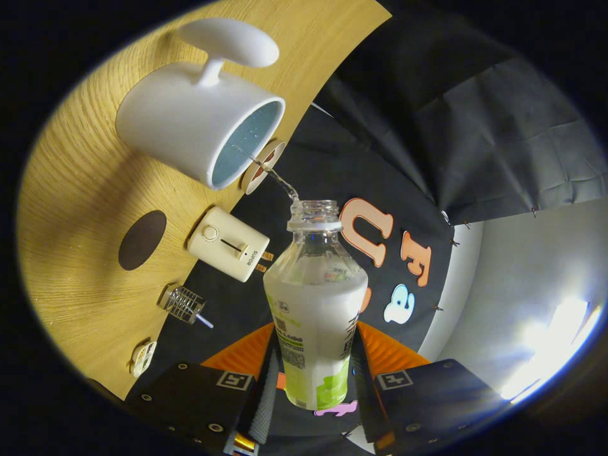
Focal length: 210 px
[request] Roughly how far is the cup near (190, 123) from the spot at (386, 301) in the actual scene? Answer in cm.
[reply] 101.2 centimeters
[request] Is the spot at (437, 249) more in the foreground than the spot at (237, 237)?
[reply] no
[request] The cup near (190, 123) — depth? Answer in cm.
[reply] 7.3 centimeters
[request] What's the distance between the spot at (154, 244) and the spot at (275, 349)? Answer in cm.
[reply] 25.1 centimeters
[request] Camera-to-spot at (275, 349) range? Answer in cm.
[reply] 10.5 centimeters
